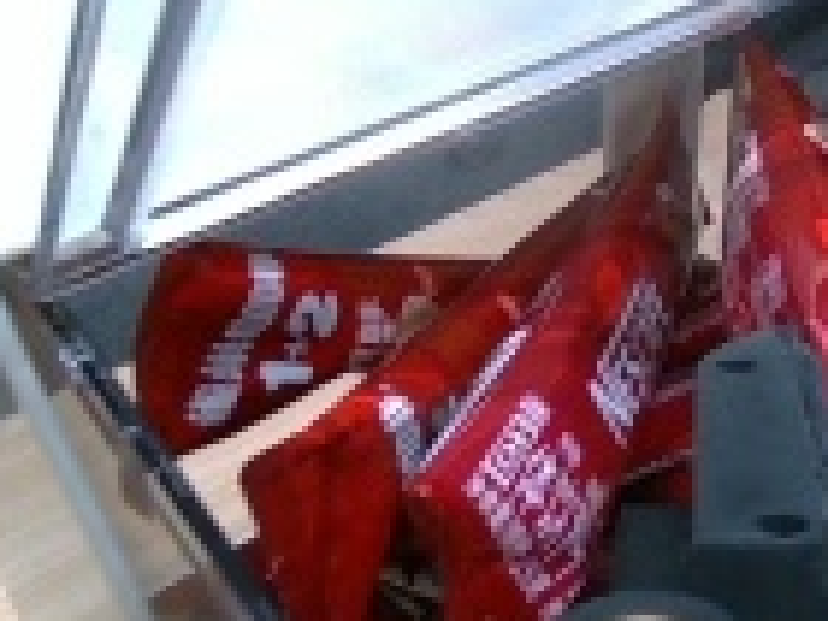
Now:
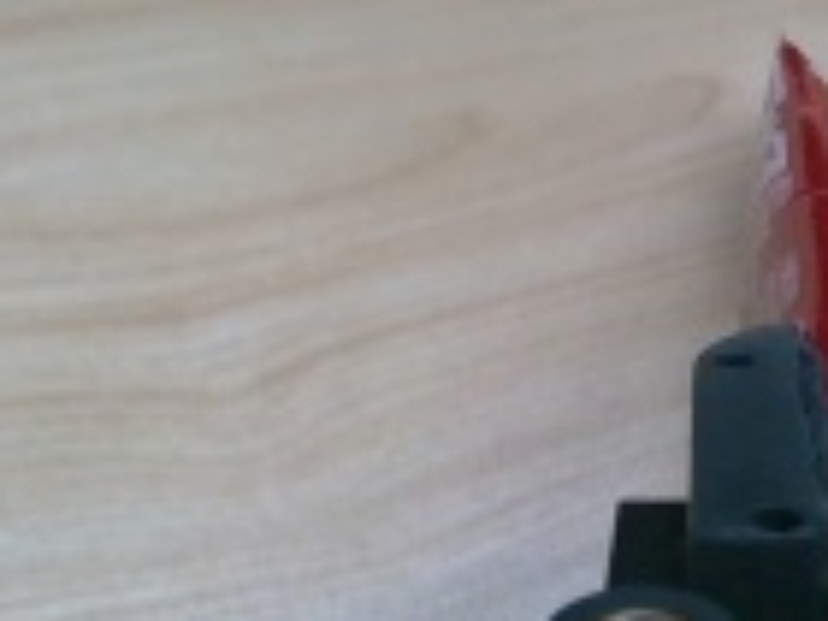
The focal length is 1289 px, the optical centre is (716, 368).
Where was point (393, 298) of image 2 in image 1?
out of view
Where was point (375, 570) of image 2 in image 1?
out of view
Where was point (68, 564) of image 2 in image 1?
out of view
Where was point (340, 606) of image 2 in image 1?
out of view
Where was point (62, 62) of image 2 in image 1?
out of view
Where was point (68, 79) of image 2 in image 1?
out of view
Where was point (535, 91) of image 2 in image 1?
out of view
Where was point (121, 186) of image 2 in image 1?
out of view
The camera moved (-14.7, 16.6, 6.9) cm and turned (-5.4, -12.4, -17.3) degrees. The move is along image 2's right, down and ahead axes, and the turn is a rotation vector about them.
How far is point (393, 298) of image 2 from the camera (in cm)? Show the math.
Match in image 1: out of view, so can't triangulate
Depth ≈ 18.4 cm
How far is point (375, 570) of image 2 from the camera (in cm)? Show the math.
Match in image 1: out of view, so can't triangulate
Depth ≈ 15.6 cm
